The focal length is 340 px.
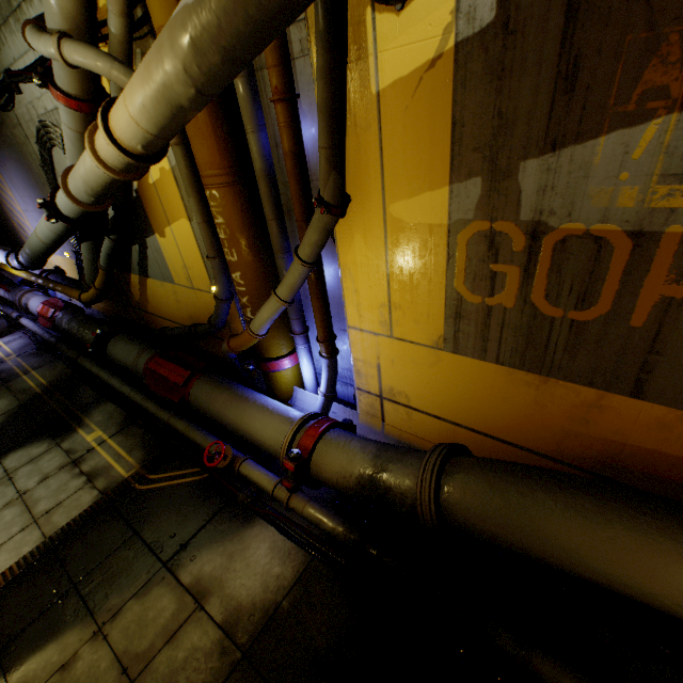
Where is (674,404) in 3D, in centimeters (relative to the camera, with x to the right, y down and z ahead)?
(269, 51, 276)

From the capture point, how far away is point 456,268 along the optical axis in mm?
3273

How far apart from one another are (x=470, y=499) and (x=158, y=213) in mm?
6398

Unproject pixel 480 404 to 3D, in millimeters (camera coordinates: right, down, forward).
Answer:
(1592, 726, 3904)

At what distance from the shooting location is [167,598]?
151 inches

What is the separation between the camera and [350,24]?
2.78 metres

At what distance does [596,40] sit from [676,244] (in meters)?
1.38

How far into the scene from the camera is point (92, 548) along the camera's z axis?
4.46 meters

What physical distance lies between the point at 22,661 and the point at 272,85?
645 cm

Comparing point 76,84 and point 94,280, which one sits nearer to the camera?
point 76,84

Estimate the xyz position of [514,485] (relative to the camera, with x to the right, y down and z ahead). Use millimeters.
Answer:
(1458, 1207, 2871)

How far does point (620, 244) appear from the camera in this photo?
2459 mm

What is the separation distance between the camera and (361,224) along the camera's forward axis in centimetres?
366

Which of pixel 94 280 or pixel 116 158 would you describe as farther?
pixel 94 280

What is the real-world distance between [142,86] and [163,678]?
17.5 ft

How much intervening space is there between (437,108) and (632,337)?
2386mm

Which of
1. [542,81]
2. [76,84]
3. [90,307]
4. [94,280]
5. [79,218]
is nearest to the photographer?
[542,81]

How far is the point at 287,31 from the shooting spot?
356cm

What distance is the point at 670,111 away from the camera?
202 centimetres

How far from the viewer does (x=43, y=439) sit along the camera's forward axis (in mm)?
6406

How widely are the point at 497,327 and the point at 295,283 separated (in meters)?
2.33

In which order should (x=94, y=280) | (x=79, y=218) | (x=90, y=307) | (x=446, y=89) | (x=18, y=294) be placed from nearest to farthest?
(x=446, y=89) → (x=79, y=218) → (x=94, y=280) → (x=90, y=307) → (x=18, y=294)

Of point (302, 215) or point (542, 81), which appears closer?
point (542, 81)
